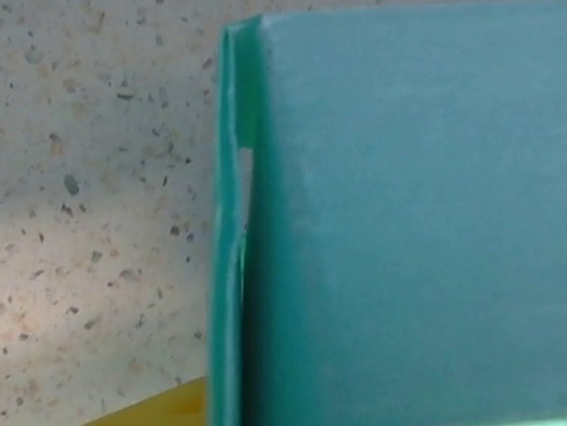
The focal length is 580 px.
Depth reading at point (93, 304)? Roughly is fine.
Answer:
Approximately 15 cm.
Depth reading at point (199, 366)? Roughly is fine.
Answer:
Approximately 16 cm.
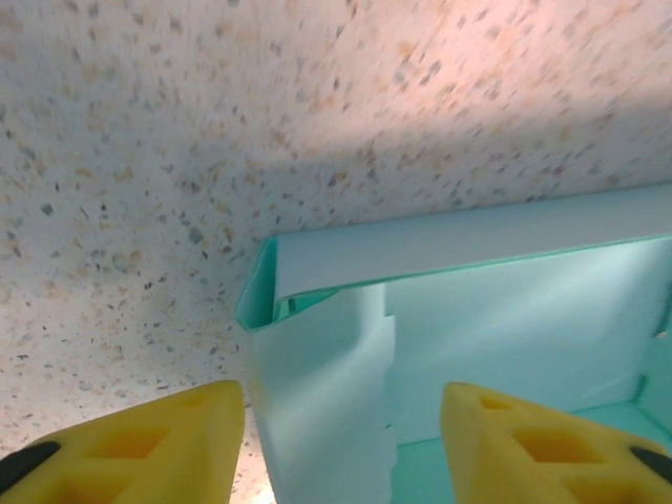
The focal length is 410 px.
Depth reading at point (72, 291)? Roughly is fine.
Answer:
Approximately 12 cm.
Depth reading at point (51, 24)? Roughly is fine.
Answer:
Approximately 9 cm.
